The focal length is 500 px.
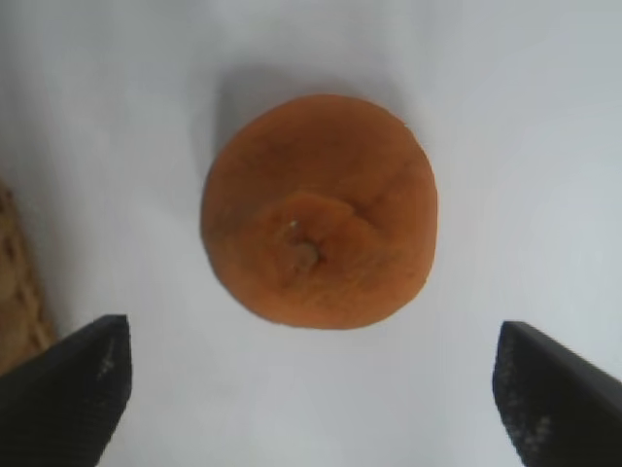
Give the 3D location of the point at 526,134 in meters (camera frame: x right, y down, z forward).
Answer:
(0.073, -0.031, 0.172)

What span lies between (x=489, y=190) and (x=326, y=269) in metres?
0.079

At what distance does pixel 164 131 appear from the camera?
0.189m

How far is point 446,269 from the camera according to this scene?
0.193m

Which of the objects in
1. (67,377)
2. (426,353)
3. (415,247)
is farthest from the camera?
(426,353)

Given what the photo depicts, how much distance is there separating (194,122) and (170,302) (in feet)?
0.261

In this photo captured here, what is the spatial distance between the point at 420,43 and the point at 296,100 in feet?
0.152

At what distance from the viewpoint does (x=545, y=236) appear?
0.182 m

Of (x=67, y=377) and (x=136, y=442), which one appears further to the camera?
(x=136, y=442)

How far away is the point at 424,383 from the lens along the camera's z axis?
0.215 m

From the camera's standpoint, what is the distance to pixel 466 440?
0.223 meters

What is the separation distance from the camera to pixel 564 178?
17.5cm

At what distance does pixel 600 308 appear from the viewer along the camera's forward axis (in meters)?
0.188

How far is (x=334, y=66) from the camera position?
17.4 cm

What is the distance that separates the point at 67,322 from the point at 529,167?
0.204m

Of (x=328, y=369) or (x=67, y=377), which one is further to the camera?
(x=328, y=369)

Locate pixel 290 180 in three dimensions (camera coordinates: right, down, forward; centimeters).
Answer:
(-0.7, -1.2, 14.0)

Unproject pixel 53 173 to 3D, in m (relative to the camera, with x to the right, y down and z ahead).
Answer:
(-0.106, -0.021, 0.200)

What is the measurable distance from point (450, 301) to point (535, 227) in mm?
43

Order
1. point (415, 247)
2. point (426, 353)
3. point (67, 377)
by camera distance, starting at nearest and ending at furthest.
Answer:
1. point (67, 377)
2. point (415, 247)
3. point (426, 353)

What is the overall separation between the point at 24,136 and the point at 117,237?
53 millimetres

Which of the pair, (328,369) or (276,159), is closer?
(276,159)

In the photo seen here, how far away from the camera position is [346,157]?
140 millimetres
